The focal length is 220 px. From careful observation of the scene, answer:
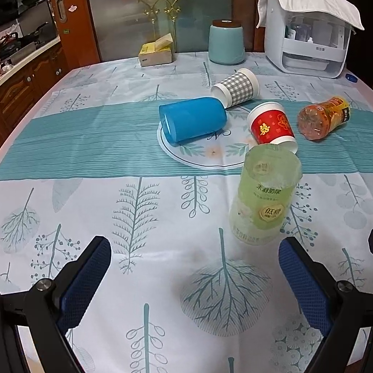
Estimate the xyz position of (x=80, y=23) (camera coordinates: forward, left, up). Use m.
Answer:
(0.583, 0.402, 0.601)

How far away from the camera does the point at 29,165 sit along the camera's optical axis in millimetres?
368

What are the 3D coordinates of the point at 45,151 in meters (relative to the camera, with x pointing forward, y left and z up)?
(0.390, 0.293, 0.071)

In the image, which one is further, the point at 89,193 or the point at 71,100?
the point at 71,100

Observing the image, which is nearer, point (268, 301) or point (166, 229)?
point (268, 301)

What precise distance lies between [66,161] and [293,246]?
38.9cm

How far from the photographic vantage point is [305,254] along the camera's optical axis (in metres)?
0.090

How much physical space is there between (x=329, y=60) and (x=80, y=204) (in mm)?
762

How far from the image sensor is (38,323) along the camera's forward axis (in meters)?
0.050

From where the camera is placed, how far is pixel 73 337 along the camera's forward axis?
0.603 feet

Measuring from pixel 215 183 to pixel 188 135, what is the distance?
91 mm

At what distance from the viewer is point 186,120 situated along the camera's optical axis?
331mm

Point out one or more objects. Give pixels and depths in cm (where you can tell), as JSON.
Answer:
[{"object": "round mat", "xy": [212, 151], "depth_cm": 35.2}, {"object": "clear green cup", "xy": [265, 196]}, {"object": "teal jar", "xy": [226, 43], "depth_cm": 53.6}, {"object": "grey checked paper cup", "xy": [237, 87], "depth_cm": 39.2}, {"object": "tissue box", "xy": [156, 52], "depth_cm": 58.5}, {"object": "orange drink bottle", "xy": [323, 118], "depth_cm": 31.4}]

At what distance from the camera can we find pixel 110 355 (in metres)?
0.174

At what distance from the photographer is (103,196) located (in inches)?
12.16

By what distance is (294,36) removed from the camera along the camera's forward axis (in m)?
0.448

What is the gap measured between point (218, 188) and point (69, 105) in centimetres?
46.2

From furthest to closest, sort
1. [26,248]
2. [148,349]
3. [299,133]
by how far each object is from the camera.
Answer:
[299,133]
[26,248]
[148,349]
